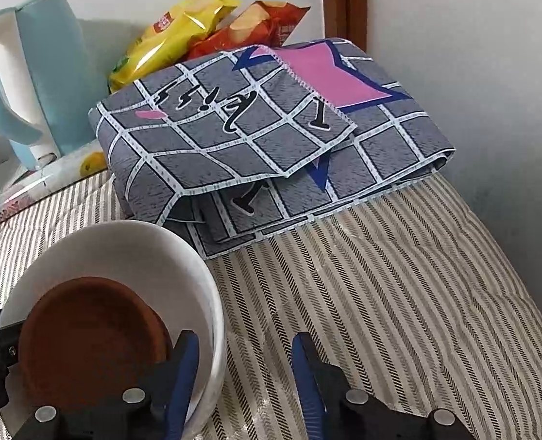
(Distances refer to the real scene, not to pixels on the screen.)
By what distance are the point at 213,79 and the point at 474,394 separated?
29.2cm

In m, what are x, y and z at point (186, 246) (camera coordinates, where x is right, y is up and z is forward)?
(-0.035, -0.011, 0.121)

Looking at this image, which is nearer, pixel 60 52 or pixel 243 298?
pixel 243 298

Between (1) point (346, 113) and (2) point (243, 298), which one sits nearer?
(2) point (243, 298)

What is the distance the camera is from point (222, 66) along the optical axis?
9.08 inches

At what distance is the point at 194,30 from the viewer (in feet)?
0.916

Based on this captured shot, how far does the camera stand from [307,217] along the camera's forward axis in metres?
0.207

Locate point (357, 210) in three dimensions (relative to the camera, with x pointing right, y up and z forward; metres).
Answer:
(0.062, 0.008, 0.211)

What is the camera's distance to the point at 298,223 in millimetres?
204

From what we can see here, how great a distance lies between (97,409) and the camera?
57 millimetres

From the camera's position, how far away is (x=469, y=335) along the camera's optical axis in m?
0.145

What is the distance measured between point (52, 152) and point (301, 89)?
10.07 inches

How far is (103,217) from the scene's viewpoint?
223mm

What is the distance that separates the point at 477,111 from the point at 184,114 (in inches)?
12.72

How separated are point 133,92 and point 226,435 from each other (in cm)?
26.4

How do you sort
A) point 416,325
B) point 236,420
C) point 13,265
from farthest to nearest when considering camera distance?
point 13,265
point 416,325
point 236,420

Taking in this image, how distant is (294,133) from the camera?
21.9 centimetres

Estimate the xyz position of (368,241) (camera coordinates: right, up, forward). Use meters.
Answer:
(0.067, -0.013, 0.196)

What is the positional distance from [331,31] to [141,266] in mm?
486

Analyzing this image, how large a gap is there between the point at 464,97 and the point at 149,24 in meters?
0.426

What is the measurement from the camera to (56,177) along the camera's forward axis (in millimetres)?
238

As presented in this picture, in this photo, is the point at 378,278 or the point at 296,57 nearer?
the point at 378,278

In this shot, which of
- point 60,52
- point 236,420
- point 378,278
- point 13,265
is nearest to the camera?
point 236,420
